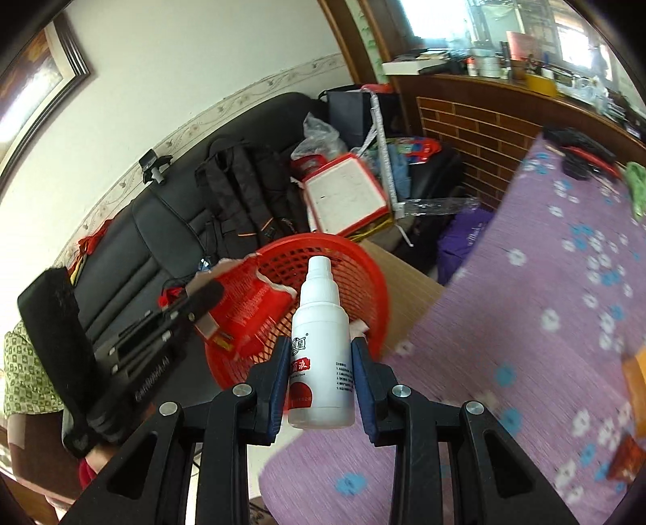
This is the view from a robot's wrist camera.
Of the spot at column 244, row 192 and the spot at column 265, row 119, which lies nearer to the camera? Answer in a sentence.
The spot at column 244, row 192 is closer.
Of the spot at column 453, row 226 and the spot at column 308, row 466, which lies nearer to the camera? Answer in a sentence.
The spot at column 308, row 466 is closer.
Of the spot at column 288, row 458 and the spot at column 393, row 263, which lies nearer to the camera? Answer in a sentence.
The spot at column 288, row 458 is closer.
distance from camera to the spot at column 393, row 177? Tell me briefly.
Maybe 30.1 inches.
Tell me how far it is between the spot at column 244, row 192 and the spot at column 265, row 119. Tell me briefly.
Around 18.6 inches, point to point.
